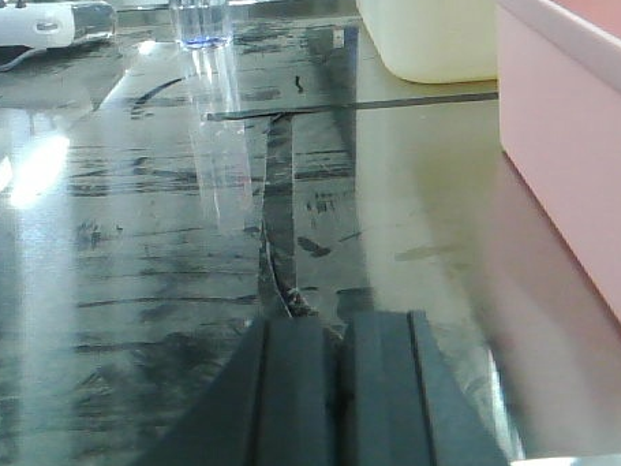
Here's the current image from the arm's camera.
Operator: distance from camera to point (247, 269), in centimeters?
Robot: 30.0 cm
Operator: distance from camera to point (160, 23), in centimeters?
Robot: 81.6 cm
Operator: distance from camera to point (613, 403), in centimeters?
Robot: 21.2 cm
Operator: distance from camera to point (325, 94), in centimeters?
Robot: 52.5 cm
Operator: distance from camera to point (459, 427), in centimeters?
Robot: 8.3 cm
Operator: distance from camera to point (100, 343), in centimeters?
Robot: 26.0 cm
